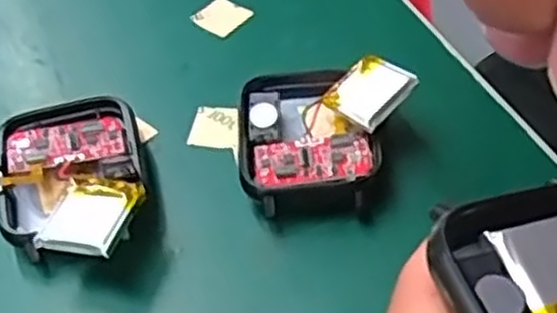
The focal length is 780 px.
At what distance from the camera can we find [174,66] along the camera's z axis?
0.804 ft

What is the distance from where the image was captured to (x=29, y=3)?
274mm

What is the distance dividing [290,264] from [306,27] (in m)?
0.09

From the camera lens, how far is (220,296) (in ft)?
0.62

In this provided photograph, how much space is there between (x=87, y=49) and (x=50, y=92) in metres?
0.02

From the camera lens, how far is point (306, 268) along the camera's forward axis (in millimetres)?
192

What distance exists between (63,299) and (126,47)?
9.2 cm

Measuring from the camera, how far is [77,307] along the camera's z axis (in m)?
0.19

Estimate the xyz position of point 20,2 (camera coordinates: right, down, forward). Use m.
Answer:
(-0.087, -0.052, 0.275)

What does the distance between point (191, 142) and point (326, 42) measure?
5.5cm

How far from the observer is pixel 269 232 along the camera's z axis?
0.20m

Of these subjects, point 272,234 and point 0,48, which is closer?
point 272,234

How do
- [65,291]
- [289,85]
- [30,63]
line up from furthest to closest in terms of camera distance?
[30,63] > [289,85] > [65,291]

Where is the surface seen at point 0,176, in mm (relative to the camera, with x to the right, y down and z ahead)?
(-70, 5, 203)

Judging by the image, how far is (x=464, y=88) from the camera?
22.8 centimetres

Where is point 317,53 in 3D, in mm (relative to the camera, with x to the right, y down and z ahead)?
(12, -32, 243)

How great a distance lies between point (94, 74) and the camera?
0.24 meters

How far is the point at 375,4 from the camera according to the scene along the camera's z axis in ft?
0.84

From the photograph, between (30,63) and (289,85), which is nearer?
(289,85)

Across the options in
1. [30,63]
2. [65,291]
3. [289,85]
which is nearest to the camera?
[65,291]
